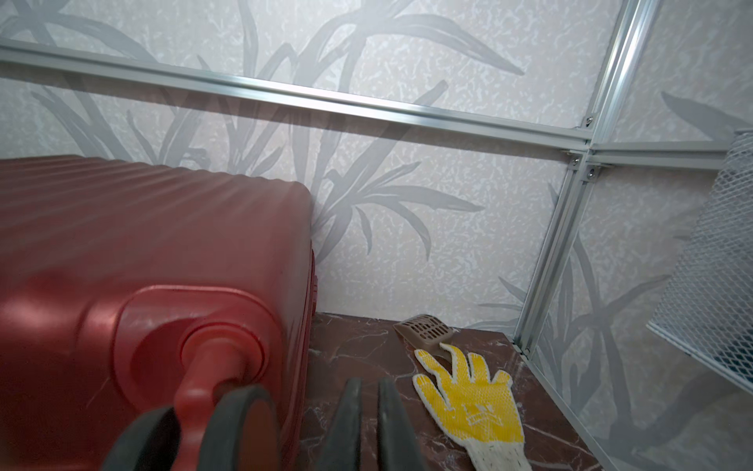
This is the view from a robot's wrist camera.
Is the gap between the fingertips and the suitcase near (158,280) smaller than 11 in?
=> Yes
